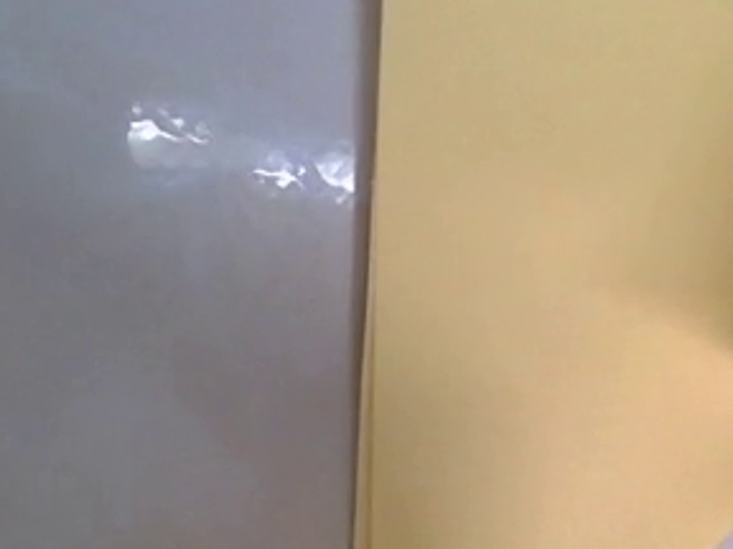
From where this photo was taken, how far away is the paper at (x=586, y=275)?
88 millimetres.
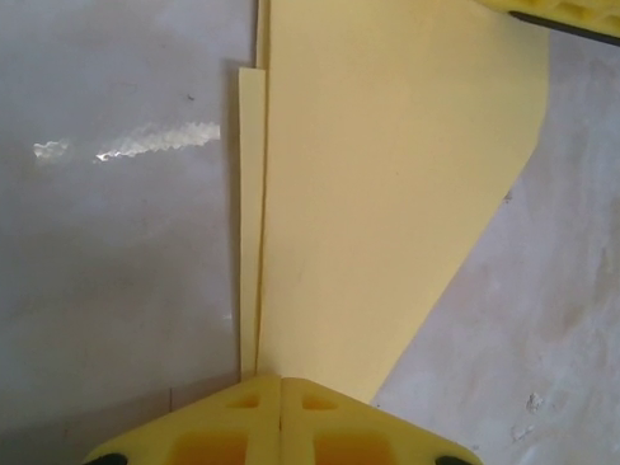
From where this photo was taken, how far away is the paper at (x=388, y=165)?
109 millimetres.
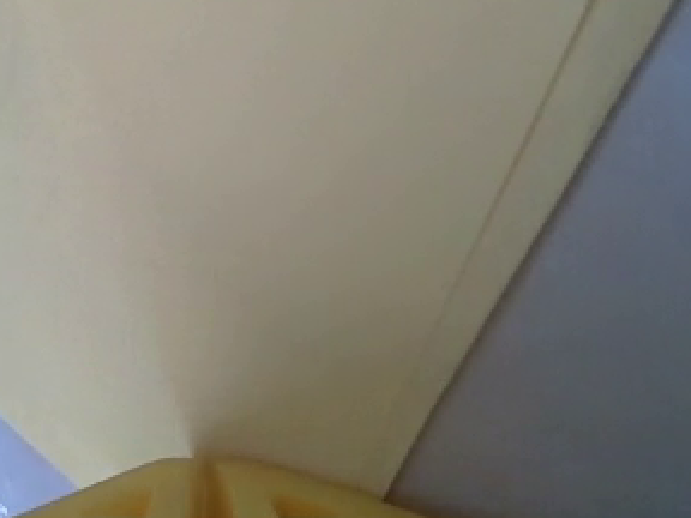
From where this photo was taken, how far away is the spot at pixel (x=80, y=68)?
83 millimetres.
